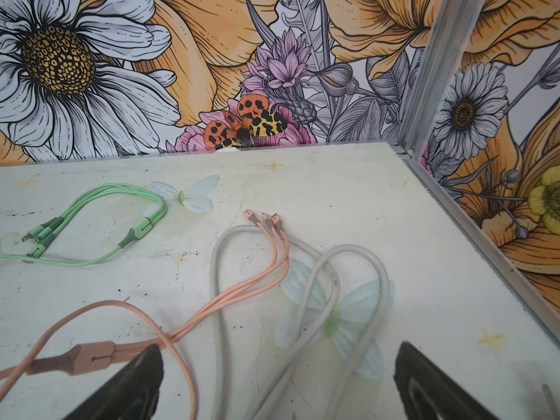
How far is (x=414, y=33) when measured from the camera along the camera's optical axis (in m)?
0.37

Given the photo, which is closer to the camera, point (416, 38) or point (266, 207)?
point (266, 207)

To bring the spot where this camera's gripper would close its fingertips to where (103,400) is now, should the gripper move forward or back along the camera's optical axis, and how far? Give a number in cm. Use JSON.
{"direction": "back", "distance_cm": 2.8}

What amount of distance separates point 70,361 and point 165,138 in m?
0.38

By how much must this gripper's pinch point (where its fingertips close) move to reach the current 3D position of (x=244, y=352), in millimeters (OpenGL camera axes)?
(-26, -49, -87)

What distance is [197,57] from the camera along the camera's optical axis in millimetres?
365

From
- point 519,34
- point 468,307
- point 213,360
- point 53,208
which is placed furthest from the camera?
point 53,208

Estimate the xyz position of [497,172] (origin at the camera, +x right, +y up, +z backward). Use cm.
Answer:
(27.9, 4.4, -30.5)

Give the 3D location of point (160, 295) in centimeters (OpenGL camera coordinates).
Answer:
(-11.3, -7.6, -21.6)

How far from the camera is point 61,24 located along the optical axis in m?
0.33

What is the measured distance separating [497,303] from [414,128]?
31.7 cm

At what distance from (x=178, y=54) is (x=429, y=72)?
0.39m

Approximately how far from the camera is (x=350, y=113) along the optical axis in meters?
0.44

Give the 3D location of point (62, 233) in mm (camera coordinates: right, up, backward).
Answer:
(-260, -27, -278)

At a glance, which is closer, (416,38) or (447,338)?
(447,338)

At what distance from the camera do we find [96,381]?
167 mm

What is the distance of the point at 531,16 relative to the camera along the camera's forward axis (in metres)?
0.27

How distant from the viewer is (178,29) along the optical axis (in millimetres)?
343

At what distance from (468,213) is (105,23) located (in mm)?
573

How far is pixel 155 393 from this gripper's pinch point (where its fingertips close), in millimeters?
46

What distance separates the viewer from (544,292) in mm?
254

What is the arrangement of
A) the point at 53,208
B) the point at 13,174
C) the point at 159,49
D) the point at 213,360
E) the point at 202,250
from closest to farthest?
the point at 213,360, the point at 202,250, the point at 53,208, the point at 159,49, the point at 13,174

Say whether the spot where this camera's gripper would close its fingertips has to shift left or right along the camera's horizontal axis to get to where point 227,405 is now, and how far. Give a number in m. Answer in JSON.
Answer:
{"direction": "left", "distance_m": 0.035}

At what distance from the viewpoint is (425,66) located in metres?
0.39

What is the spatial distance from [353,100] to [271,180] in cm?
21.3

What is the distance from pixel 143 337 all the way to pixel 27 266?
171 millimetres

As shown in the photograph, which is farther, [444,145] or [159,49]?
[444,145]
